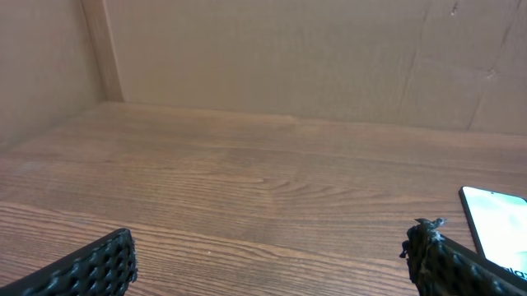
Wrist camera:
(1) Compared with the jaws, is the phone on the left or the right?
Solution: Right.
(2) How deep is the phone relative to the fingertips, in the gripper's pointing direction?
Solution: 19.9 centimeters.
